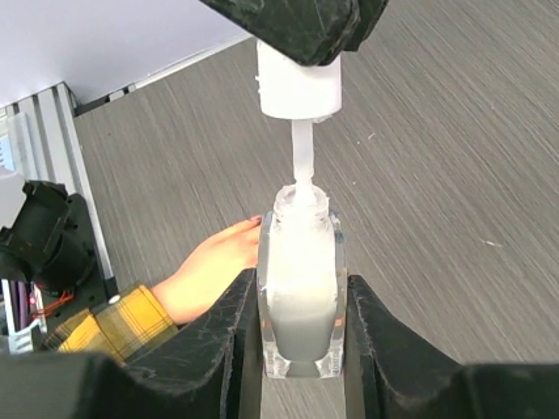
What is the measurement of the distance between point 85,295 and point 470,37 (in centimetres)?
55.8

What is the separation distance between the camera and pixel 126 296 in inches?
20.09

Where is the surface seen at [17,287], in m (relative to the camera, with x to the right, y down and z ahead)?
(-0.301, 0.090, 0.607)

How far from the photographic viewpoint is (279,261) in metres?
0.118

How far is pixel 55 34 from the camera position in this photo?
2.341 feet

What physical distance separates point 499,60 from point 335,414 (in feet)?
1.503

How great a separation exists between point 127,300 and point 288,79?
1.478 feet

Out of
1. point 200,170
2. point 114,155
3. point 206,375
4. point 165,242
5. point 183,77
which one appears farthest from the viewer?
point 183,77

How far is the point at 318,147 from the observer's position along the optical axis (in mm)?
611

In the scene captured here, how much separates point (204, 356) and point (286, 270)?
1.45 inches

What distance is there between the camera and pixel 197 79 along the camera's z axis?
0.714 m

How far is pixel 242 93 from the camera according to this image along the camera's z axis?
2.234 feet

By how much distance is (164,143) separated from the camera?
0.667m

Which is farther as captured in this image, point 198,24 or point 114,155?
point 198,24

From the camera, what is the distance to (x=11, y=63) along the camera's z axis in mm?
723

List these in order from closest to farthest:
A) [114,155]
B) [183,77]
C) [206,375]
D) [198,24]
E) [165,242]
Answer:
[206,375] < [165,242] < [114,155] < [183,77] < [198,24]

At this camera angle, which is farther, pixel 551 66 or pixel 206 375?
pixel 551 66

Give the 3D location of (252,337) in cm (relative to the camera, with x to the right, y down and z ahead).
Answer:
(-0.5, 2.6, 10.4)

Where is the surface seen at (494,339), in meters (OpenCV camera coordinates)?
(0.198, 0.120, 0.457)

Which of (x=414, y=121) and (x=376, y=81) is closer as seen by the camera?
(x=414, y=121)

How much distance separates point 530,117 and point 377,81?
0.615ft

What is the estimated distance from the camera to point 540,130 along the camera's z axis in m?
0.554

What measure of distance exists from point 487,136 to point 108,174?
463 millimetres
